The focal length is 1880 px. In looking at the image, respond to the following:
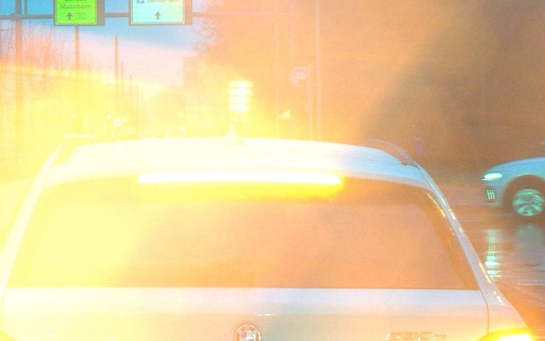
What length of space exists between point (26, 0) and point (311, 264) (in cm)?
6476

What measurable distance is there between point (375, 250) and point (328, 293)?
6.8 inches

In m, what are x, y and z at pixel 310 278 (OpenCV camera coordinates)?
(0.10, 0.28, 4.91)

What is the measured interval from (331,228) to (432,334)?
379 mm

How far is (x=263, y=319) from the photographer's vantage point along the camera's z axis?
4.87 m

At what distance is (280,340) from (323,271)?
0.70 feet

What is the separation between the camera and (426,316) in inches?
195

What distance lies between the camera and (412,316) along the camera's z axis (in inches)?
195

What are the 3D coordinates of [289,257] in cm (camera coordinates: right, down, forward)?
(4, 23, 492)

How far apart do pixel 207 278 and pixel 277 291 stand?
18 cm

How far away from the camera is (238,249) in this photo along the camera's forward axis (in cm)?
491

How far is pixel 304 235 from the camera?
4.93 m

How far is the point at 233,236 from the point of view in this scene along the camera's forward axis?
16.2 feet

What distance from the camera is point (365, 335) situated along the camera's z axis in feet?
16.0

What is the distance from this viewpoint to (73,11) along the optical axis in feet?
225

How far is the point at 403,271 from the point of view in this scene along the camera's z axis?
492cm

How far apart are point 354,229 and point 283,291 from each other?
9.6 inches

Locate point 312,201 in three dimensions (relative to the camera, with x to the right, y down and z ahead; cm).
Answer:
(10, 8, 492)
